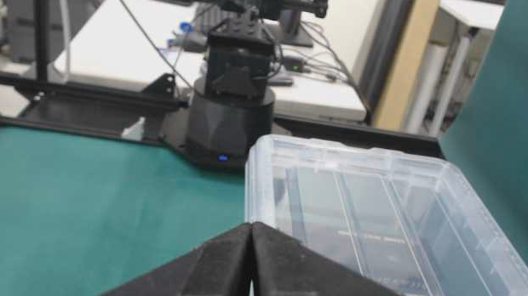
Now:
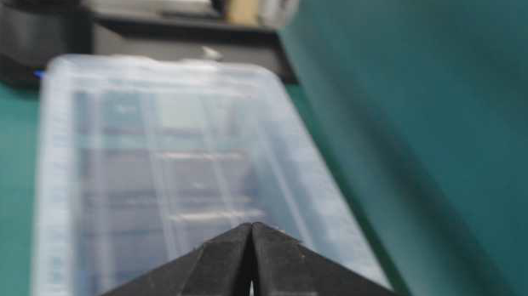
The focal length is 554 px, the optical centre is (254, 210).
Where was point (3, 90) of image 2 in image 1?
[190, 170]
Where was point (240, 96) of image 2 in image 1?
[424, 186]
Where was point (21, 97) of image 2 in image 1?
[205, 177]
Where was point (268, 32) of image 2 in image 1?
[431, 141]
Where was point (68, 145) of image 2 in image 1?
[272, 209]
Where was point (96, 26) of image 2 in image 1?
[272, 124]
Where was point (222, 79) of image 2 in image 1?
[408, 168]
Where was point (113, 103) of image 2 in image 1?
[305, 181]
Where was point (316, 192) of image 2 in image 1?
[510, 282]
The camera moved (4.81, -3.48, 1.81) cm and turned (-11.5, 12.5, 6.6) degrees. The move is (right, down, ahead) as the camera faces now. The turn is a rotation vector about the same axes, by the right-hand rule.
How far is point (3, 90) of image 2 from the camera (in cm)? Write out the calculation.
In image 1: (190, 170)
Lens distortion: small
Without the rotation = (190, 170) rotated by (11.5, -12.5, -6.6) degrees = (46, 65)
Shift in x = 46 - 3 = 43 px
Pixels from centre = 46 - 254 = -208 px
Depth = (focal length * move right - pixels from centre * move ahead) / shift = (554 * 4.81 - (-208) * 1.81) / 43 = (2664.74 - (-376.48)) / 43 = 3041.22 / 43 = 70.7 cm
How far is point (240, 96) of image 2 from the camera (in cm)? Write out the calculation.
In image 1: (424, 186)
Lens distortion: small
Without the rotation = (424, 186) rotated by (11.5, -12.5, -6.6) degrees = (291, 63)
Shift in x = 291 - 240 = 51 px
Pixels from centre = 291 - 254 = 37 px
Depth = (focal length * move right - pixels from centre * move ahead) / shift = (554 * 4.81 - 37 * 1.81) / 51 = (2664.74 - 66.97) / 51 = 2597.77 / 51 = 50.9 cm
